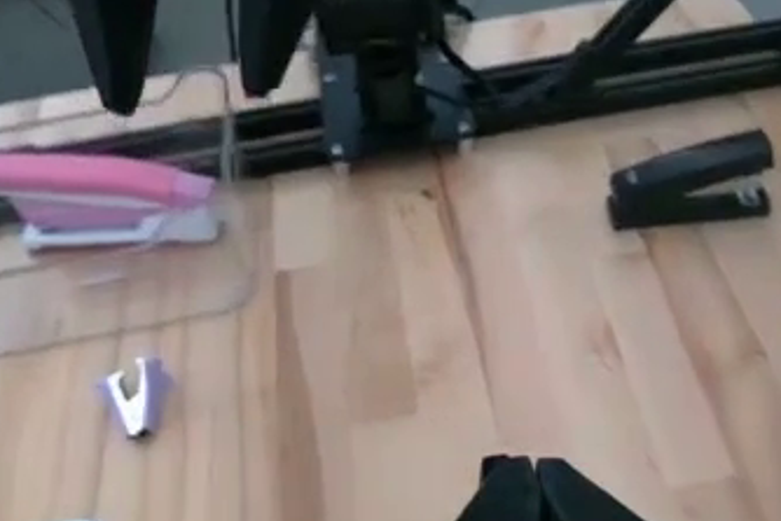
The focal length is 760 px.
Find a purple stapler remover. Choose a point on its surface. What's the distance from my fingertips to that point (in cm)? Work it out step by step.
Where the fingertips would meet: at (539, 499), depth ~ 11.0 cm
Purple stapler remover: at (132, 391), depth ~ 52.4 cm
Forward = object depth - fingertip depth = 52.4 - 11.0 = 41.4 cm
Right of the fingertips ~ -24.4 cm
Down from the fingertips ~ -0.2 cm
Distance = sqrt(forward**2 + right**2 + down**2) = sqrt(41.4**2 + (-24.4)**2 + (-0.2)**2) = 48.1 cm
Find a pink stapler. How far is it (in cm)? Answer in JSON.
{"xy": [97, 199], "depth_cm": 56.8}
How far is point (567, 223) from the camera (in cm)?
58.6
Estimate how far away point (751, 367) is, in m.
0.49
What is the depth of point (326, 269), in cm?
57.8
